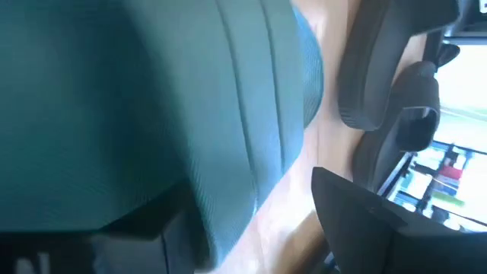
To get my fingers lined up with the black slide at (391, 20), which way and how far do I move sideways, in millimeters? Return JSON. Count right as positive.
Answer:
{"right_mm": 123}
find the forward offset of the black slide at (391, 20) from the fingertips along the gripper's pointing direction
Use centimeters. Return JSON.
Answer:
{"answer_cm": 14.7}
